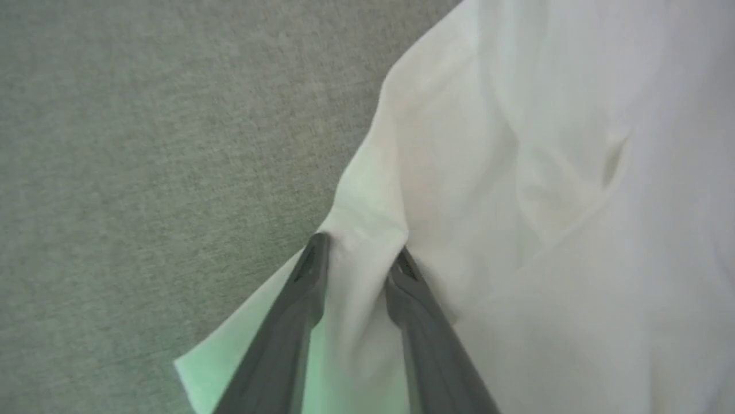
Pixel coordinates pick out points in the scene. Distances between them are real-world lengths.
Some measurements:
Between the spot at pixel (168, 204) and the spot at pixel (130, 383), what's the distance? Approximately 6.4 centimetres.
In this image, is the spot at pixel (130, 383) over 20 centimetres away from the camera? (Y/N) N.
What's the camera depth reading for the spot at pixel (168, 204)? Approximately 9.7 centimetres.
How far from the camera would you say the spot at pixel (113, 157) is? Approximately 9.7 centimetres.
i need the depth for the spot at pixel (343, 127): Approximately 10.3 centimetres.
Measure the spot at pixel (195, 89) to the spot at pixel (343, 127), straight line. Approximately 5.4 centimetres.
